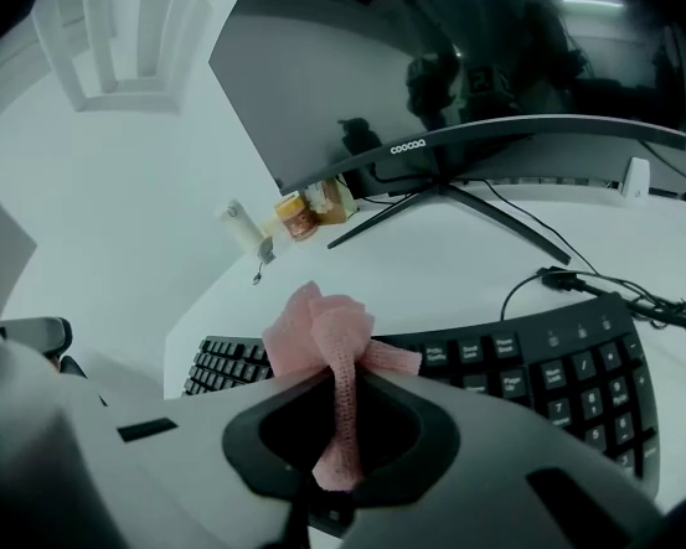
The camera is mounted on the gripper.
range to the pink cloth at pixel (319,327): 4 inches.
closest between pixel (517,247) and pixel (261,215): Pixel (517,247).
nearer to lens (pixel (444,316) / pixel (308,219)): Pixel (444,316).
